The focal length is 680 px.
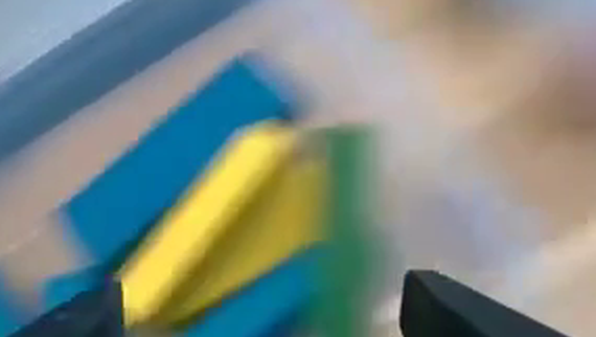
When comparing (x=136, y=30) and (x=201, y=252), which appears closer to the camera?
(x=201, y=252)

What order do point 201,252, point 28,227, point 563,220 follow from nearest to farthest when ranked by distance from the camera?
point 201,252
point 563,220
point 28,227

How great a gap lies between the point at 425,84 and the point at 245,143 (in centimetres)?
8.1

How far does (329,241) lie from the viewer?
188 millimetres

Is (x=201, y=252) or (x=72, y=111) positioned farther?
(x=72, y=111)

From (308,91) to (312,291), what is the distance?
90mm

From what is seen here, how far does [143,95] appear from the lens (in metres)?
0.28

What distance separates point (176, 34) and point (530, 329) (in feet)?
0.74

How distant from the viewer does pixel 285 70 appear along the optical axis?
0.899 ft

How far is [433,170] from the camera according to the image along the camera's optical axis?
24.8cm

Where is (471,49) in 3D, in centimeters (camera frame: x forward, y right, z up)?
(26.3, 6.2, 4.3)

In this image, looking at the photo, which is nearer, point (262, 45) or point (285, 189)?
point (285, 189)

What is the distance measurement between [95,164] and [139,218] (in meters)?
0.06

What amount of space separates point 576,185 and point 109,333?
0.19 m

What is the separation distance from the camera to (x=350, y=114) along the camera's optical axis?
0.859 feet

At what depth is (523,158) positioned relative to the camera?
0.801 feet

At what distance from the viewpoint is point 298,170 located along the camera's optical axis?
224 millimetres

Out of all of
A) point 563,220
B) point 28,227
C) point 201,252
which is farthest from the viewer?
point 28,227

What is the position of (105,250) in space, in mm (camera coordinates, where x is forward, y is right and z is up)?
(222, -65, -28)

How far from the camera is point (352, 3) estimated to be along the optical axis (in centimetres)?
28.1

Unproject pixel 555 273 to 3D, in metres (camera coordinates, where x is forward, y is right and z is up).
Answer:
(0.228, 0.079, -0.033)

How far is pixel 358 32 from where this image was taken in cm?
27.5

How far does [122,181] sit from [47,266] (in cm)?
5.8
